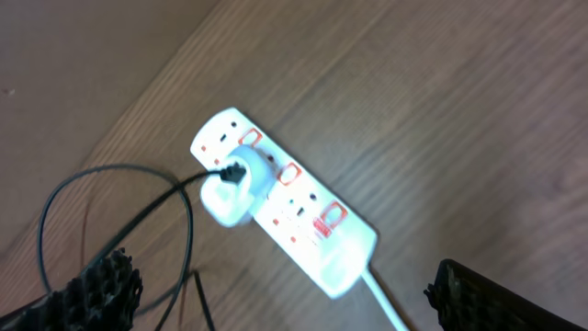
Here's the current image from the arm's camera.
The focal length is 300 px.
Input: After going 30 cm forward, am I still short of the red-rimmed switch seen at (290, 171)?
Output: No
Input: Which way should the end effector shift to line up with the socket strip seen at (323, 234), left or right?
Output: Right
Input: In this picture, how far from the camera is the socket strip seen at (323, 234)? Measure in cm. Roughly is fine.
Output: 25 cm
